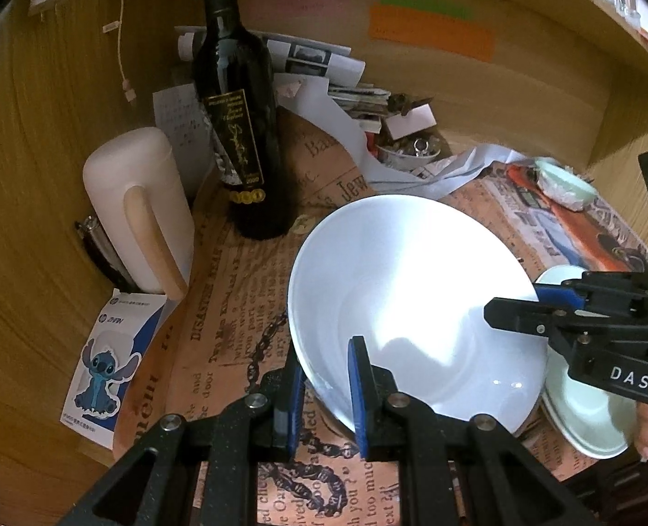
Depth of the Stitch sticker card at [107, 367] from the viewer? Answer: I'd say 6.4 inches.
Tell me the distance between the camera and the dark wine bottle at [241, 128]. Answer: It's 8.4 inches away.
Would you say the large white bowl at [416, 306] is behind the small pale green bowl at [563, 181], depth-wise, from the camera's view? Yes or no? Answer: No
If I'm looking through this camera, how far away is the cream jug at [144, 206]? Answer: 6.1 inches or so.
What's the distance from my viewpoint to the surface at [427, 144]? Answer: Estimated at 14.3 inches.
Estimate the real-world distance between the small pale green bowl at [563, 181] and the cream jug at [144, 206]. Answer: Just about 21.6 inches.
